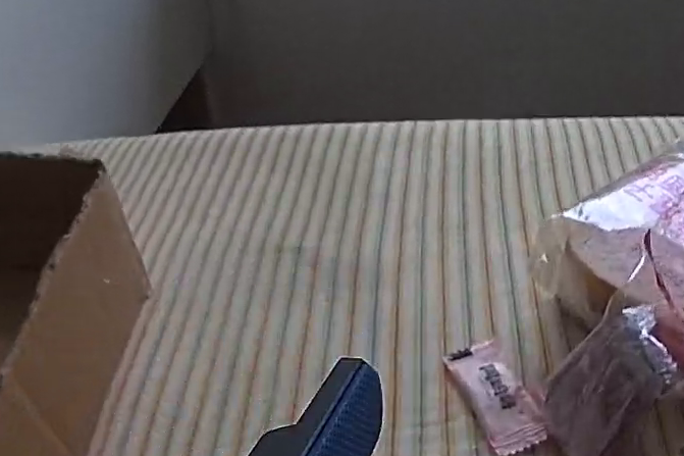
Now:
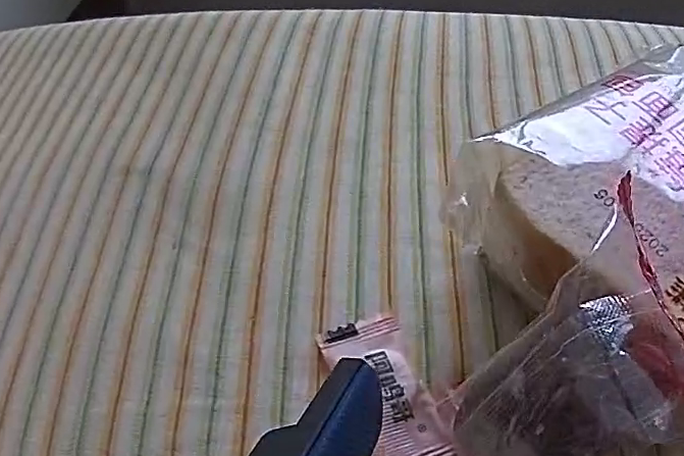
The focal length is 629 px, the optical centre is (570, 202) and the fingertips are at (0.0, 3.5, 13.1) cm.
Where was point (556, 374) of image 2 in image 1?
[609, 353]
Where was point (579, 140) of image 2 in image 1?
[621, 213]
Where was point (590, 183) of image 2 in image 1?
[630, 242]
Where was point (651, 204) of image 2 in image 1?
[674, 254]
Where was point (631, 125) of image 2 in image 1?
[657, 201]
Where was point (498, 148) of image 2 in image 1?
[565, 222]
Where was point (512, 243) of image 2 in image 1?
[579, 287]
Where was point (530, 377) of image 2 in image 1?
[592, 359]
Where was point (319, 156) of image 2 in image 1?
[431, 234]
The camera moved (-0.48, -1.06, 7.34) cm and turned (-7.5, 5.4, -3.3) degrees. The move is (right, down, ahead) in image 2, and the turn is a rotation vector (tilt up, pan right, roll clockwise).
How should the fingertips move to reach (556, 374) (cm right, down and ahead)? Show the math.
Match in image 1: (609, 353)
Lens distortion: small
Corrected for the turn = (609, 353) rotated by (7.5, -5.4, 3.3) degrees = (543, 268)
Parallax in y = 268 - 374 = -106 px
Pixels from centre = 268 - 202 = 66 px
Depth = (focal length * move down - pixels from centre * move ahead) / parallax = (629 * (-1.06) - 66 * 7.34) / (-106) = (-666.74 - 484.44) / (-106) = -1151.18 / (-106) = 10.9 cm
Right of the camera = (x - centre x) * depth / focal length = (556 - 570) * 10.9 / 629 = -0.2 cm
Down from the camera = (y - centre y) * depth / focal length = (374 - 202) * 10.9 / 629 = 3.0 cm
Offset = (right, down, depth) - fingertips = (-0.2, 3.0, 10.9) - (0.0, 3.5, 13.1) = (-0.2, -0.5, -2.2) cm
Between the fingers? maybe
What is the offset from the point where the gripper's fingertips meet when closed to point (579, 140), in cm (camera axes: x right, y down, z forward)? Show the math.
Match in image 1: (621, 213)
Lens distortion: too large to triangulate
Depth by eye ~ 16.1 cm
Right of the camera = (x - centre x) * depth / focal length = (579 - 570) * 16.1 / 629 = 0.2 cm
Down from the camera = (y - centre y) * depth / focal length = (140 - 202) * 16.1 / 629 = -1.6 cm
Offset = (right, down, depth) - fingertips = (0.2, -1.6, 16.1) - (0.0, 3.5, 13.1) = (0.2, -5.1, 3.0) cm
Between the fingers? no
